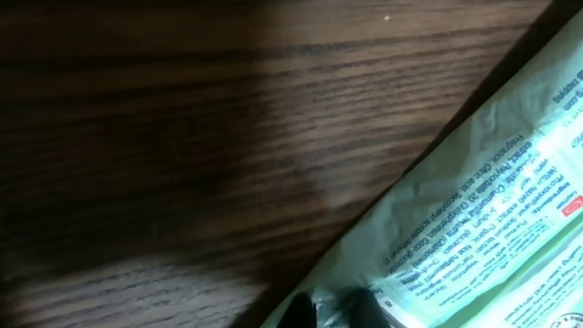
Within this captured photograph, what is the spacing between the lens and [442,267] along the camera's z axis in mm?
87

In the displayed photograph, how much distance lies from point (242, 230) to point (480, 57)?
66mm

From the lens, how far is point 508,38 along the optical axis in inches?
3.36

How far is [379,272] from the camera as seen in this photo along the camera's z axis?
8.9cm

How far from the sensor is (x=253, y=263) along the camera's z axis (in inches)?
3.69

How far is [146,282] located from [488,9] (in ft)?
0.31

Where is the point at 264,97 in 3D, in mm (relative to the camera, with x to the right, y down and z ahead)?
(-5, -13, 77)

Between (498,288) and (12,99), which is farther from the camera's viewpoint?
(498,288)

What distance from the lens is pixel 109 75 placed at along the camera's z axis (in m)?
0.07

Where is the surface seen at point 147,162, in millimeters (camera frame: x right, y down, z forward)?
(-27, 0, 77)

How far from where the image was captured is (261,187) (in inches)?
3.36

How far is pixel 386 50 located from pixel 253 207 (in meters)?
0.04

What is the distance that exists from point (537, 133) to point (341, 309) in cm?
5.9

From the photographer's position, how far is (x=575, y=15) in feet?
0.29

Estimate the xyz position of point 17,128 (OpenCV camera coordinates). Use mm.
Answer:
(-45, -6, 68)

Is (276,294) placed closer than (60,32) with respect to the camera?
No

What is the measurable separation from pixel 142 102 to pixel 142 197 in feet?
0.06

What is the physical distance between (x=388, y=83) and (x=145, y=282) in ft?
0.22

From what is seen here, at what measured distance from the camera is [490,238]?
8.5cm

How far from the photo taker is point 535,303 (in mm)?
92
